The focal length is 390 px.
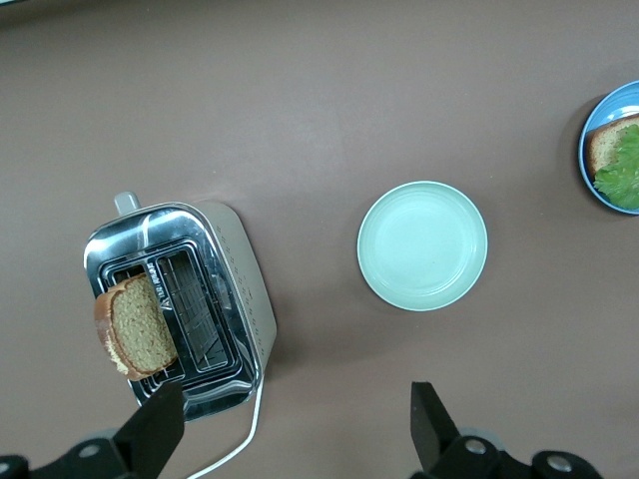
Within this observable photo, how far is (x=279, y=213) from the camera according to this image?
0.600 m

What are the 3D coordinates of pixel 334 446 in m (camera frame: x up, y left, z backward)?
(-0.340, -0.021, -0.645)

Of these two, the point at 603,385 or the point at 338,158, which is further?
the point at 603,385

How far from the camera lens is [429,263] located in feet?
1.986

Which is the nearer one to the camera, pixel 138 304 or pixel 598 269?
pixel 138 304

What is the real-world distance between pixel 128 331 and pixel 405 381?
1.419ft

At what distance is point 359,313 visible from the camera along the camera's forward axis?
619 mm

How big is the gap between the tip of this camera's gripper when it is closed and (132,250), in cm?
32.7

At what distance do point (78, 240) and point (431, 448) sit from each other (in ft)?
2.106

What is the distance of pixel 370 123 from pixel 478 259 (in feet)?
0.875

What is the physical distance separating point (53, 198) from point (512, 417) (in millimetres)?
820

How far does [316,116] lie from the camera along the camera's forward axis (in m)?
0.583

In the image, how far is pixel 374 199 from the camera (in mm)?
598

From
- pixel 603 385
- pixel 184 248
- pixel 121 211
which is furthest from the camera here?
pixel 603 385

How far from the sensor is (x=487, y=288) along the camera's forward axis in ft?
2.021

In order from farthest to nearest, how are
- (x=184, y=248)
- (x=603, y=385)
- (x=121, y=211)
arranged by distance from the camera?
(x=603, y=385)
(x=121, y=211)
(x=184, y=248)

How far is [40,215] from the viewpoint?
1.959 ft

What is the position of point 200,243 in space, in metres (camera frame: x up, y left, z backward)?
(0.000, 0.134, -0.422)

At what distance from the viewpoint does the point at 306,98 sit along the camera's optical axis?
580 millimetres

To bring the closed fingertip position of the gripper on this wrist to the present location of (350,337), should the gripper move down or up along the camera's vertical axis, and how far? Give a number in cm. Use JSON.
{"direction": "down", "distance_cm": 8.9}

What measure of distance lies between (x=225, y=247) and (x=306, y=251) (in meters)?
0.184

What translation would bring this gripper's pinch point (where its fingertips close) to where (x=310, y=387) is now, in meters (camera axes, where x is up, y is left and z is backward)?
(-0.174, 0.010, -0.469)

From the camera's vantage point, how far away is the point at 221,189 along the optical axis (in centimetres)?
59.5

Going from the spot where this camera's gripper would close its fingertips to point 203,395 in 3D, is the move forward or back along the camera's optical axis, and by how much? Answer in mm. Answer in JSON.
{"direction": "forward", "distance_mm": 277}

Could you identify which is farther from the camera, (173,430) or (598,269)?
(598,269)

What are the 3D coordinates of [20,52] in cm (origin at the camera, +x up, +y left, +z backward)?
(28.3, 44.7, -56.9)

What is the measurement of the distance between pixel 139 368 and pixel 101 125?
0.389 m
